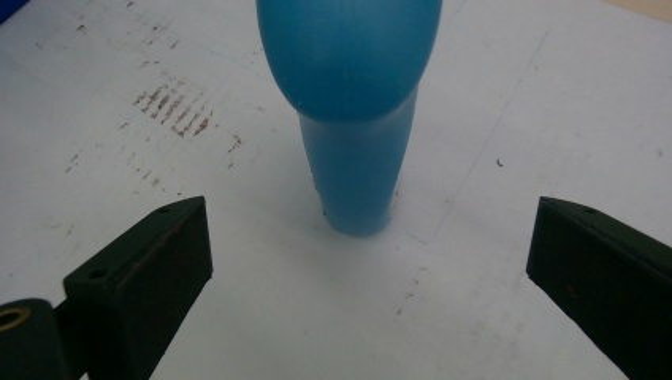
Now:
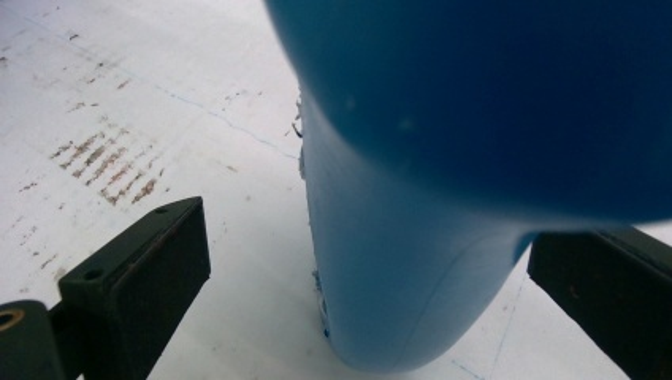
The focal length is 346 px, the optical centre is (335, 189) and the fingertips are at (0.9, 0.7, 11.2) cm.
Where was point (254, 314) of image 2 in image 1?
[280, 204]
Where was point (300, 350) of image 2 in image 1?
[309, 227]
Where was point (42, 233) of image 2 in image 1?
[139, 157]
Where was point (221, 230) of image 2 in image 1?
[255, 152]
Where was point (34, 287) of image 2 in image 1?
[141, 191]
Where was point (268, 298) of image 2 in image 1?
[289, 195]
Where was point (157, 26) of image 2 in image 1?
out of view
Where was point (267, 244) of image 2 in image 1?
[287, 161]
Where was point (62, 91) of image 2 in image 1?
[131, 52]
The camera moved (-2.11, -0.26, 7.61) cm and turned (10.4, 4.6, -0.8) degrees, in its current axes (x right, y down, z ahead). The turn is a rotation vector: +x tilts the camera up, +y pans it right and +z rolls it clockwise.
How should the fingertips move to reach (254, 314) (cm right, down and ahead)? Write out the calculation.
Match in image 1: (280, 204)
Lens distortion: small
Without the rotation = (280, 204) rotated by (-10.4, -4.6, 0.8) degrees = (249, 268)
Parallax in y = 268 − 314 = -46 px
Pixels from centre = 268 − 189 = 79 px
Depth = (focal length × move down − pixels from centre × move ahead) / parallax = (346 × (-0.26) − 79 × 7.61) / (-46) = (-89.96 − 601.19) / (-46) = -691.15 / (-46) = 15.0 cm
Right of the camera = (x − centre x) × depth / focal length = (254 − 335) × 15.0 / 346 = -3.5 cm
Down from the camera = (y − centre y) × depth / focal length = (314 − 189) × 15.0 / 346 = 5.4 cm
Offset = (right, down, depth) − fingertips = (-3.5, 5.4, 15.0) − (0.9, 0.7, 11.2) = (-4.4, 4.7, 3.8) cm
Between the fingers? no
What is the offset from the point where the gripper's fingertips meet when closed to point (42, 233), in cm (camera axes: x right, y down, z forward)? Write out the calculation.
Match in image 1: (139, 157)
Lens distortion: small
Without the rotation = (139, 157) rotated by (-10.4, -4.6, 0.8) degrees = (101, 217)
Parallax in x = 101 − 42 = 59 px
Pixels from centre = 101 − 335 = -234 px
Depth = (focal length × move right − pixels from centre × move ahead) / parallax = (346 × (-2.11) − (-234) × 7.61) / 59 = (-730.06 − (-1780.74)) / 59 = 1050.68 / 59 = 17.8 cm
Right of the camera ≈ -15.3 cm
Down from the camera ≈ 2.3 cm
Offset = (right, down, depth) − fingertips = (-15.3, 2.3, 17.8) − (0.9, 0.7, 11.2) = (-16.2, 1.6, 6.6) cm
Between the fingers? no
